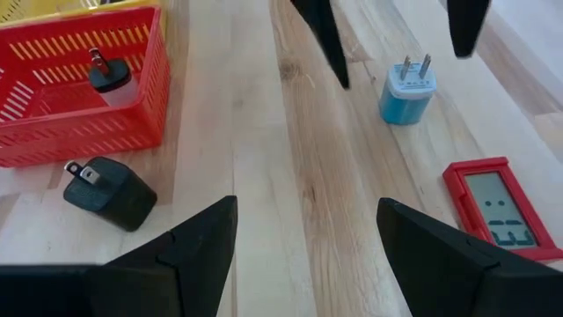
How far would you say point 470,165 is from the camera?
0.18m

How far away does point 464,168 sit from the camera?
0.18 m

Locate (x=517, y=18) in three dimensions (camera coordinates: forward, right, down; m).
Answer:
(0.271, 0.224, -0.136)

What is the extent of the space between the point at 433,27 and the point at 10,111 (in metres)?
0.39

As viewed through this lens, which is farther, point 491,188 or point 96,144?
point 96,144

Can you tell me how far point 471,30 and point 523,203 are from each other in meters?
0.10

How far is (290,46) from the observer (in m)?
0.28

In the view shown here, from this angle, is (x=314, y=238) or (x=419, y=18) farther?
(x=419, y=18)

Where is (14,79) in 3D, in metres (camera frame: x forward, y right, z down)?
(0.254, -0.240, -0.072)

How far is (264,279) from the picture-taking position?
16.6 cm

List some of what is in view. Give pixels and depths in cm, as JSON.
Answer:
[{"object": "red basket", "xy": [53, 132], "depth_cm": 19.5}, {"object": "black plug", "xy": [111, 190], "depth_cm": 16.3}, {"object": "black-and-white plug", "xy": [107, 78], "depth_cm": 21.9}]

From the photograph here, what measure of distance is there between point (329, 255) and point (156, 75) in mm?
183

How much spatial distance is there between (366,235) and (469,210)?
0.06 m

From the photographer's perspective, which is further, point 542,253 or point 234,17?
point 234,17

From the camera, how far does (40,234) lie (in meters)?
0.19

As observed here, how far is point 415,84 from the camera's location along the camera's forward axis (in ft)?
0.63

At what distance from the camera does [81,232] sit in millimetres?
192

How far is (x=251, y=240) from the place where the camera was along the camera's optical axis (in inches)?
7.06
